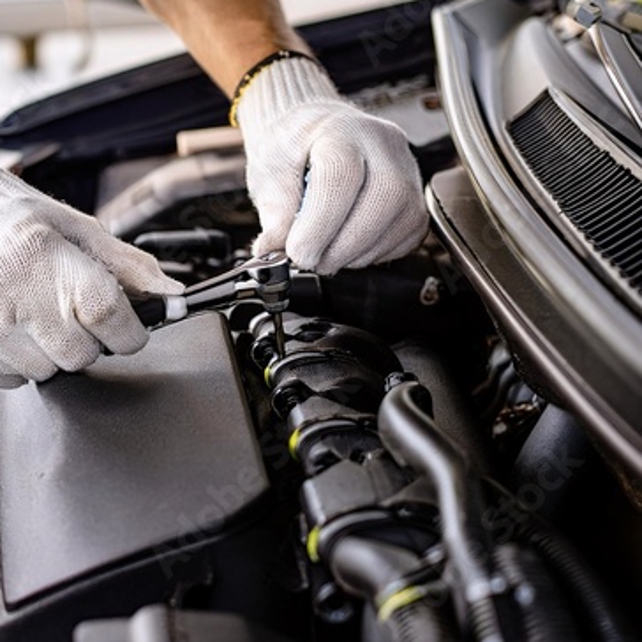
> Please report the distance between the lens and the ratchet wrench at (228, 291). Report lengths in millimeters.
Roughly 1306 millimeters.
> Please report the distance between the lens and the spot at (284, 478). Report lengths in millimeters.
Roughly 1159 millimeters.
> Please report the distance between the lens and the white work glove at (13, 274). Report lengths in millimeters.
Roughly 1237 millimeters.
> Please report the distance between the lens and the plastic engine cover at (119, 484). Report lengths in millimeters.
Roughly 1135 millimeters.
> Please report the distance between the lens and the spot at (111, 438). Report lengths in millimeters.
Roughly 1182 millimeters.
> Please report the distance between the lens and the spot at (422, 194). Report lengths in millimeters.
Roughly 1382 millimeters.
